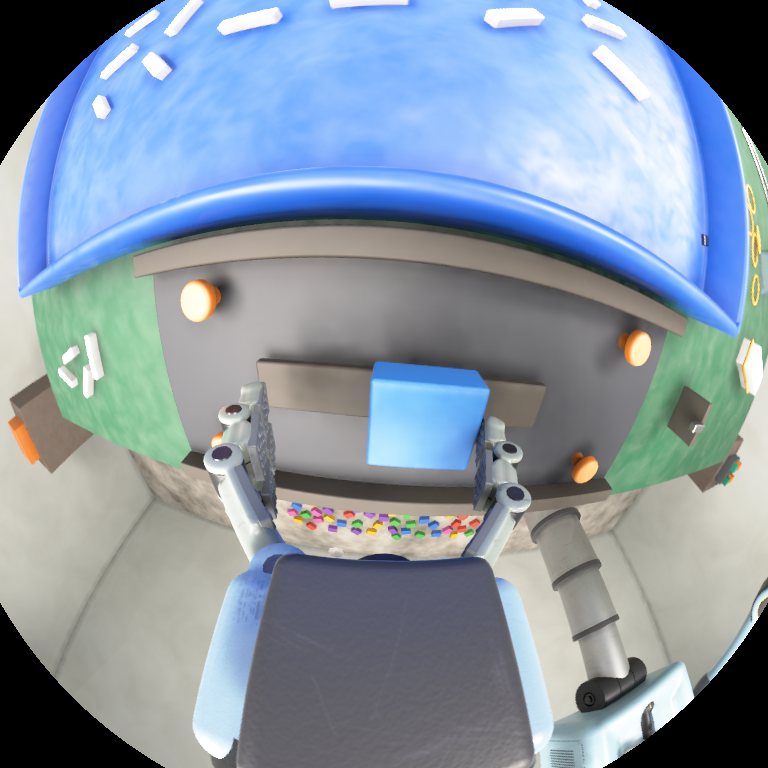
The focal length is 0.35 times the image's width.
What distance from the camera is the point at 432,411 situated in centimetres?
13.1

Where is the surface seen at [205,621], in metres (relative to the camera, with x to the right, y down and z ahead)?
(-1.085, 1.443, 0.884)

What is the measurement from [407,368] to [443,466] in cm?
6.1

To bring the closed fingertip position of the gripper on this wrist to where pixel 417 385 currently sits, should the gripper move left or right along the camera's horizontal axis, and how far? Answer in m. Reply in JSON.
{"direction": "right", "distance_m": 0.021}

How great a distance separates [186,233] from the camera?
5.31 inches

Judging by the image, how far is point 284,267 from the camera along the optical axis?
0.486ft

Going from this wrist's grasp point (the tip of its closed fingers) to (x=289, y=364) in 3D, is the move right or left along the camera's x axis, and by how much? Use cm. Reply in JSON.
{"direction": "left", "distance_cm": 5.6}

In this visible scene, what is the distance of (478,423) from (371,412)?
0.06 metres

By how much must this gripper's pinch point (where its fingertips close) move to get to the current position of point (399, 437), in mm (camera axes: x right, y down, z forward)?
(13, 6, -5)

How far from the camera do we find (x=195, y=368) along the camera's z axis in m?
0.18

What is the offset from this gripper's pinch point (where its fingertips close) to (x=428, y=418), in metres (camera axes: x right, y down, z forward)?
(0.027, -0.005, -0.011)

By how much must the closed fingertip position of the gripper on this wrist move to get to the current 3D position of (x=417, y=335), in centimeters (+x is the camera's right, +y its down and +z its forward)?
(2.6, -5.3, 2.1)

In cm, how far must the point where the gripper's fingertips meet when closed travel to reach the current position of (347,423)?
5.7

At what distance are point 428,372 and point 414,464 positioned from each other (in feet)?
0.17

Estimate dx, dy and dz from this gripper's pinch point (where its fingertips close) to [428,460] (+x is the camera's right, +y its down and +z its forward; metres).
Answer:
(0.030, 0.021, 0.002)

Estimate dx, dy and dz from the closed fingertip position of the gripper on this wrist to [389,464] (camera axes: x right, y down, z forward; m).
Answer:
(0.008, 0.024, 0.004)

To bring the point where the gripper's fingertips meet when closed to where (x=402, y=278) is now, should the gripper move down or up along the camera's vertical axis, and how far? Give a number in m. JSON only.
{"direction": "up", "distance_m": 0.085}

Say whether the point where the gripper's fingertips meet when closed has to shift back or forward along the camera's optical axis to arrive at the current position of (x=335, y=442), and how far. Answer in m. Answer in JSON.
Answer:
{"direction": "forward", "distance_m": 0.060}

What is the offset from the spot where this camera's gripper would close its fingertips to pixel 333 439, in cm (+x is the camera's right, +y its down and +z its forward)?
(-3.5, 2.1, 5.9)

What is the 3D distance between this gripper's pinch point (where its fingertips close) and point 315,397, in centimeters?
5.0
